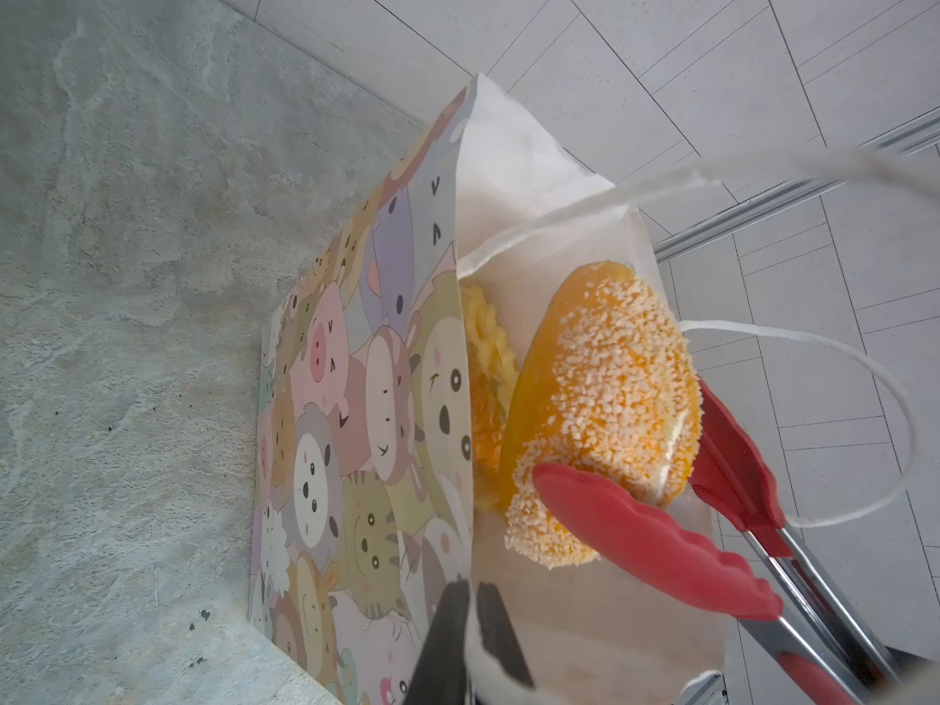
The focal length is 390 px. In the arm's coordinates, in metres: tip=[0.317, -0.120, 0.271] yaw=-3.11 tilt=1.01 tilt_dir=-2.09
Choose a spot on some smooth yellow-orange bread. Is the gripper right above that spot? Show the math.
Smooth yellow-orange bread: at (607, 412)
Spot straight below the gripper: (409, 587)
Gap right in the picture ≈ 0.042 m
Gap up in the picture ≈ 0.046 m
Picture right, in the arm's axes = (cos(yaw), sin(yaw)) = (cos(-3.11), sin(-3.11)) = (-1.000, -0.032)
Picture up, in the arm's axes = (-sin(yaw), cos(yaw)) = (0.032, -1.000)
Move = gap right × picture right + gap up × picture up = 0.042 × (-1.000, -0.032) + 0.046 × (0.032, -1.000) = (-0.041, -0.047) m
New position = tip + move = (0.317, -0.120) + (-0.041, -0.047) = (0.276, -0.167) m
Length of the move = √((-0.041)² + (-0.047)²) = 0.062 m
Lined up (within 0.02 m)? 0.062 ≥ 0.02, so no
